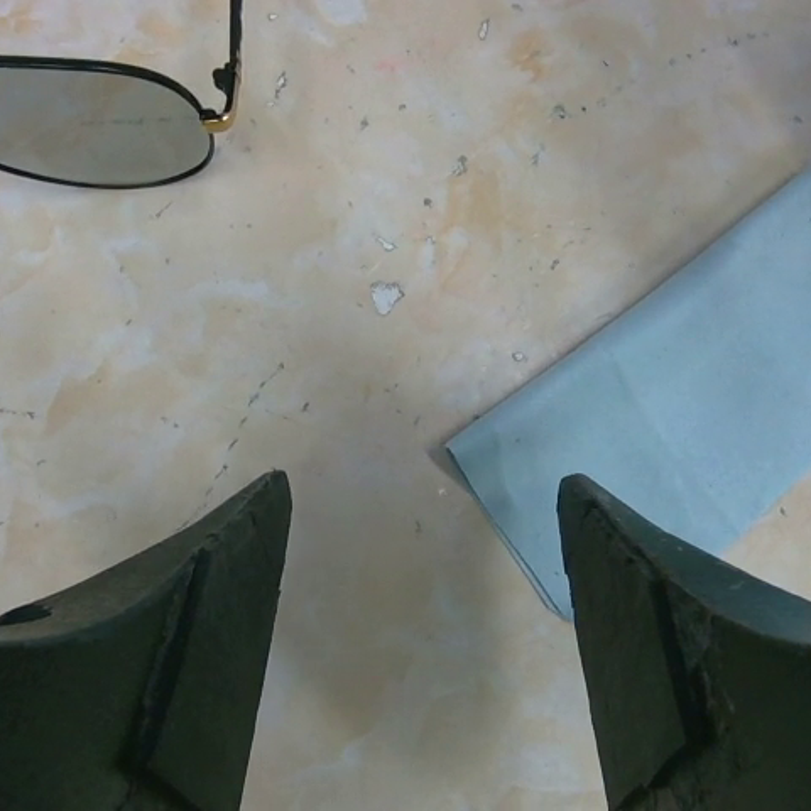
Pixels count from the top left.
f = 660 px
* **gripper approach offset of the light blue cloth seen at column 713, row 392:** 4 centimeters
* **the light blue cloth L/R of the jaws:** Right
